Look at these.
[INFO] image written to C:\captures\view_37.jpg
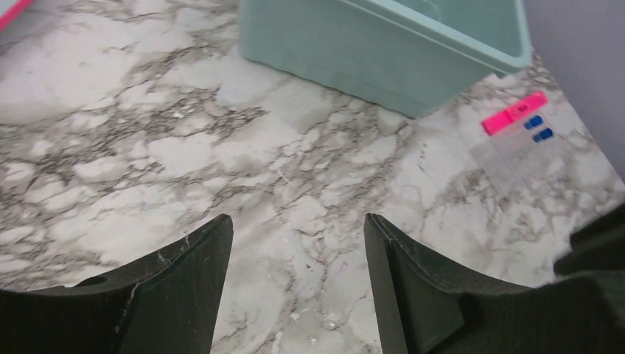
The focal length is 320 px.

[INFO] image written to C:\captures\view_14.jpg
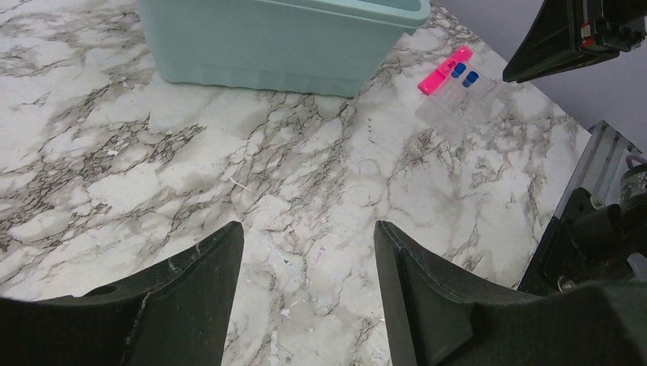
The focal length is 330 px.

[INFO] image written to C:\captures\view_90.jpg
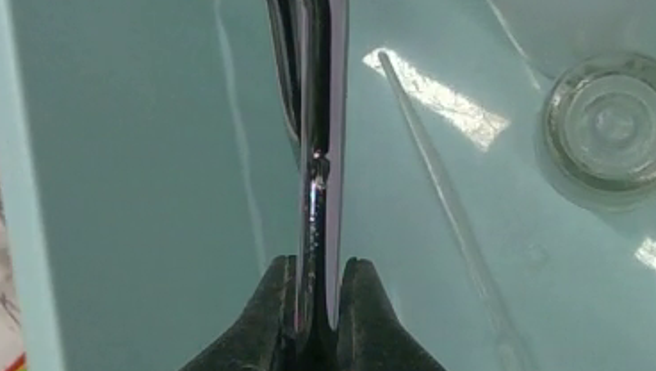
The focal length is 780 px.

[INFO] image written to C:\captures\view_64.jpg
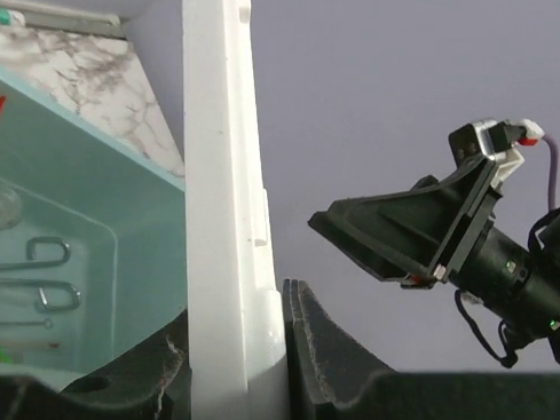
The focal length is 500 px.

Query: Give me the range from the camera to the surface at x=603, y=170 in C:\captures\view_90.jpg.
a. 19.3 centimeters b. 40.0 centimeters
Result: a
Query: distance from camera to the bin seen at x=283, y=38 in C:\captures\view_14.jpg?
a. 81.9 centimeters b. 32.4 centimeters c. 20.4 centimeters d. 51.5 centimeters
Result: b
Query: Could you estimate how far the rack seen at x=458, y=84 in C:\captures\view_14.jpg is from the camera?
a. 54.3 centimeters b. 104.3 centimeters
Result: a
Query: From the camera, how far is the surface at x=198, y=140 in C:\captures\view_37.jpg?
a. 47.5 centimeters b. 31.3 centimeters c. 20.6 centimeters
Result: b
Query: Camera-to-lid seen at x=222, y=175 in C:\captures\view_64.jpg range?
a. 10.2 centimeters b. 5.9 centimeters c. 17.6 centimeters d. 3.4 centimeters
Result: a
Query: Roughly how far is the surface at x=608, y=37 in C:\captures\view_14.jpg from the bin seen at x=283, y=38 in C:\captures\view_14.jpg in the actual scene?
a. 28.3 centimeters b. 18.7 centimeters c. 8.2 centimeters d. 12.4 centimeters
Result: a
